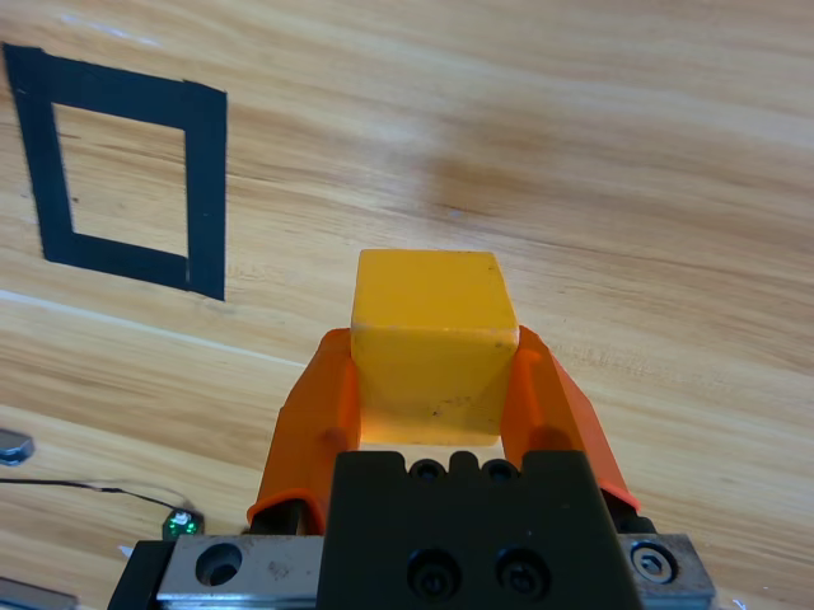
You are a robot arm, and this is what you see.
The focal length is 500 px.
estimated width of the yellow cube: 4 cm
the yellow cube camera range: 12 cm
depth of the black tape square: 22 cm
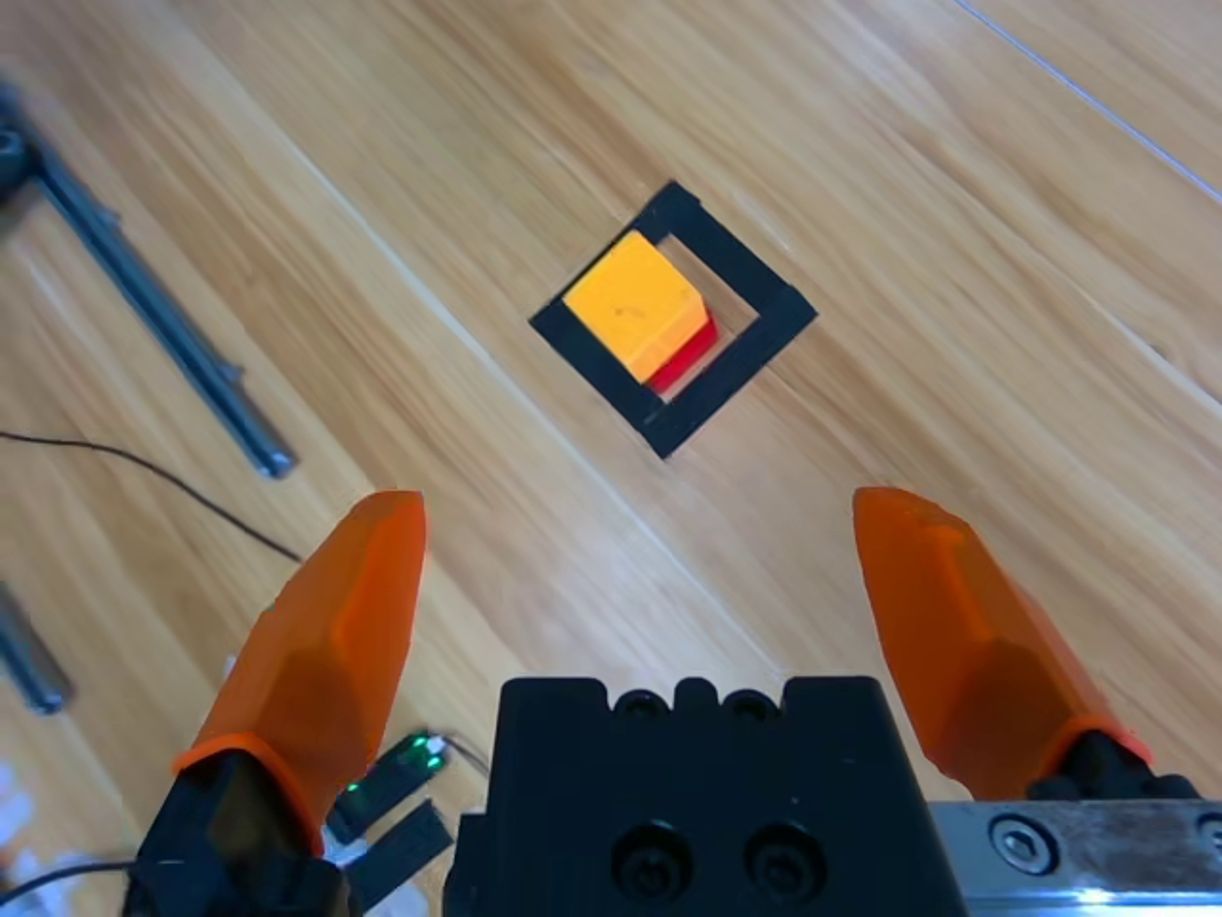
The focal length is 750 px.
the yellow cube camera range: 29 cm
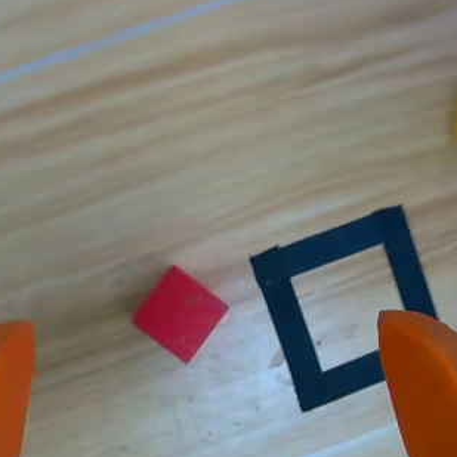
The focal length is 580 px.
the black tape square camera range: 36 cm
